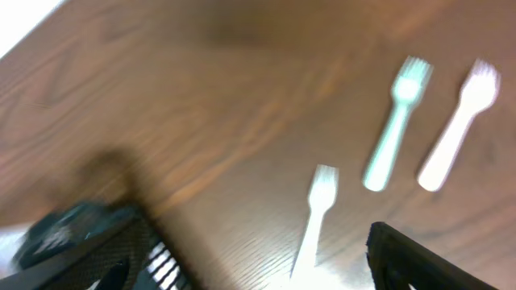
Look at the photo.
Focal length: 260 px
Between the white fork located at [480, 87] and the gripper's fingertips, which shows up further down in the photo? The gripper's fingertips.
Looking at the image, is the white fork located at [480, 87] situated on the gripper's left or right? Right.
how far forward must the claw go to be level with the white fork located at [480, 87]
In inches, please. 9.1 in.
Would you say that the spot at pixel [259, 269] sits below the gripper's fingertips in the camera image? Yes.
